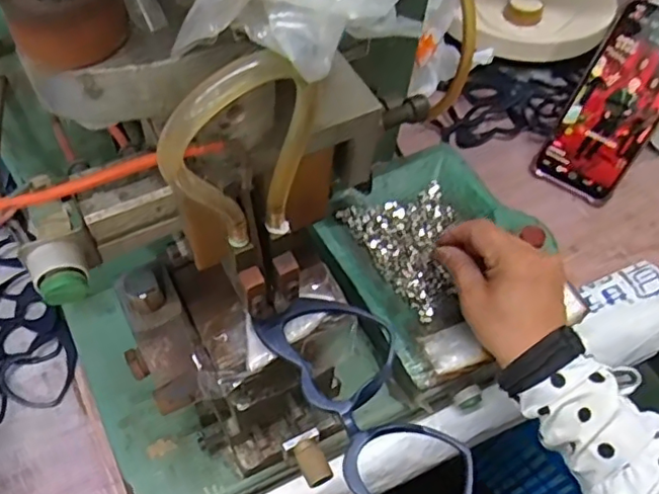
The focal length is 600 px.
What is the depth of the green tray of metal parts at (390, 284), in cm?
48.2
